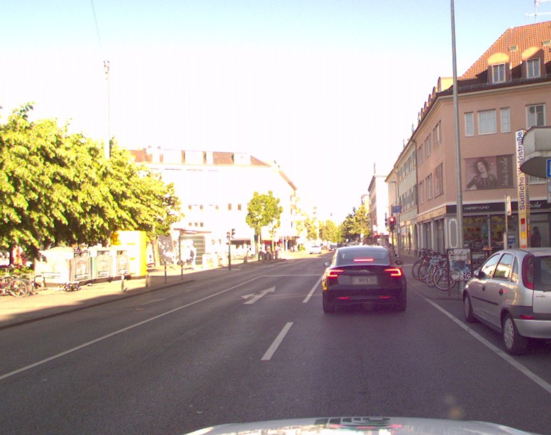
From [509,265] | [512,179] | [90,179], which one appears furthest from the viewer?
[512,179]

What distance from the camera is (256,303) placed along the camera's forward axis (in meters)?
12.4

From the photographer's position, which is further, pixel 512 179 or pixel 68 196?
pixel 512 179

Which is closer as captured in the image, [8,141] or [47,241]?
[8,141]

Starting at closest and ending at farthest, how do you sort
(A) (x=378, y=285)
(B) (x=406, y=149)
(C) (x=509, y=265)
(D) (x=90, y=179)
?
(C) (x=509, y=265) < (A) (x=378, y=285) < (D) (x=90, y=179) < (B) (x=406, y=149)

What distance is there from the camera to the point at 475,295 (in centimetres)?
764

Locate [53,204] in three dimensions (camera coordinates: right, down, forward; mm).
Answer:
(-8506, -442, 20037)

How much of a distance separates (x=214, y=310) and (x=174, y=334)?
292cm

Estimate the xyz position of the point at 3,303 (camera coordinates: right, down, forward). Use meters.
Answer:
(-8.20, 2.66, 15.81)

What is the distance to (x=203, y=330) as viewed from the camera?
859 cm

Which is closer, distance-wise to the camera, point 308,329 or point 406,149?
point 308,329

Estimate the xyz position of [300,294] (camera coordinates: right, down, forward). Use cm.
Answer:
(87, 229, 1387)

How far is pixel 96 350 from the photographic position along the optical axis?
7.67 meters

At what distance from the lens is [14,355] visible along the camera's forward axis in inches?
307

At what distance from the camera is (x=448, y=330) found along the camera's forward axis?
7.45 metres

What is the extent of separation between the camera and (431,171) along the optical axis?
35.2 meters

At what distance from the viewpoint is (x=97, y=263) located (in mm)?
21395

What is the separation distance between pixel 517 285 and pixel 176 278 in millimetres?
21450

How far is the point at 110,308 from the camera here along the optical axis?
46.2 ft

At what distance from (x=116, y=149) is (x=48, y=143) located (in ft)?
25.7

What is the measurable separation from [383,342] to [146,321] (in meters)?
5.53

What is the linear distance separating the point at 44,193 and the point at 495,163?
24783mm

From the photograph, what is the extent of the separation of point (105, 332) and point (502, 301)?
23.3 ft
